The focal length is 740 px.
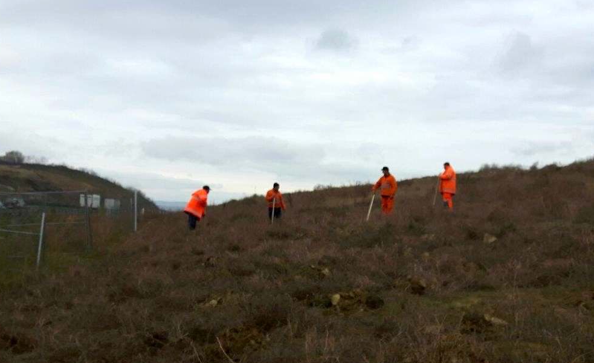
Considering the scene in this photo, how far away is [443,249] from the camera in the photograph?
12.3 meters

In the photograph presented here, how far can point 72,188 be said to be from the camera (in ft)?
250

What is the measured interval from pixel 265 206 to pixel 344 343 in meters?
22.0

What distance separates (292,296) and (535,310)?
2722mm

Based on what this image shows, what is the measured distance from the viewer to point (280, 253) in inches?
481

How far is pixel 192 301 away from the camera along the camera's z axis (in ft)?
28.9

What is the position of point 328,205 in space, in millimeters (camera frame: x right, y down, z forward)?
(1143, 880, 26992)

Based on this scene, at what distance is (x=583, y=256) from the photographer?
10265 millimetres

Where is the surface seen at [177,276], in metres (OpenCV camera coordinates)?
(-1.77, 1.41, 10.99)

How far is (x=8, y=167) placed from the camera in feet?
257

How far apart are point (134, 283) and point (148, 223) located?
548 inches

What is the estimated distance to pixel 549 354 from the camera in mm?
5638

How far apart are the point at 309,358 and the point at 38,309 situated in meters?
5.25

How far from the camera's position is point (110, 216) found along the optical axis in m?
21.9

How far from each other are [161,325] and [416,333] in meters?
2.63

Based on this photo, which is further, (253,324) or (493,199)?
(493,199)

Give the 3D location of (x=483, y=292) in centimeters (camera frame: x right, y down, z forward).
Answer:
(226, 134, 898)

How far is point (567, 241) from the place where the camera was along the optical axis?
11460mm

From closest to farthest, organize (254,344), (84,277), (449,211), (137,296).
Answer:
(254,344)
(137,296)
(84,277)
(449,211)

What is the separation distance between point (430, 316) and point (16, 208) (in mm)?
12279

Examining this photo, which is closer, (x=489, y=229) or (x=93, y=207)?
(x=489, y=229)

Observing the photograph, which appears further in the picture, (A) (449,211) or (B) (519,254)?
(A) (449,211)

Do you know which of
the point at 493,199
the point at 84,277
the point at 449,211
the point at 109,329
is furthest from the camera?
the point at 493,199
